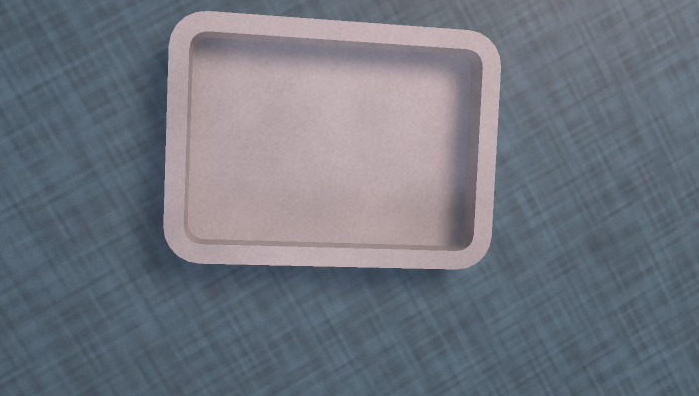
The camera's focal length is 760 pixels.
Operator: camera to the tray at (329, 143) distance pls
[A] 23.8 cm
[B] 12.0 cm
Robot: A
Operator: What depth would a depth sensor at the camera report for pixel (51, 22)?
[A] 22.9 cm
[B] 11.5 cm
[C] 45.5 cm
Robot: A
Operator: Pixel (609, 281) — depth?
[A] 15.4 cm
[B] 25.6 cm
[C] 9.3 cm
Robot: B
